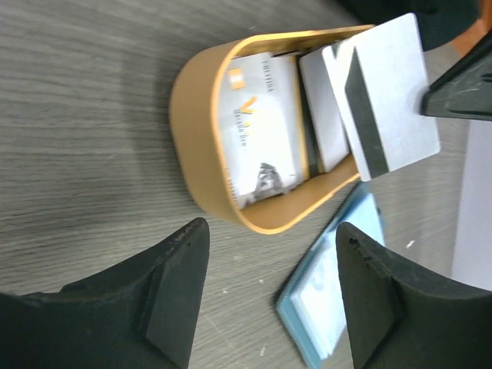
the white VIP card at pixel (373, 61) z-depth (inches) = 7.2
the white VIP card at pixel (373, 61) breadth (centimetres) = 5.3
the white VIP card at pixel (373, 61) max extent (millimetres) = 83
